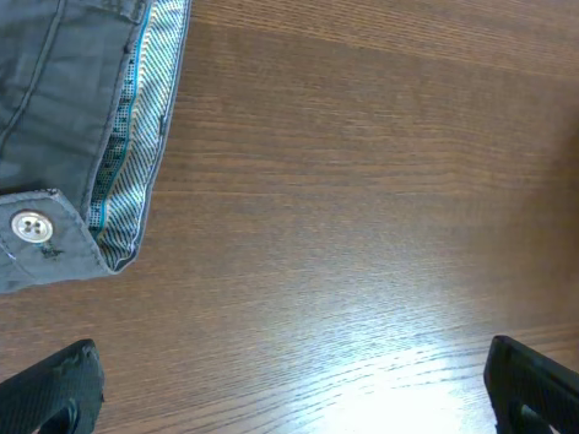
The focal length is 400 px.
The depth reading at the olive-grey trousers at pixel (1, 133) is 166 millimetres.
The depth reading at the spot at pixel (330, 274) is 287 millimetres.
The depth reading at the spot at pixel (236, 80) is 252 millimetres.
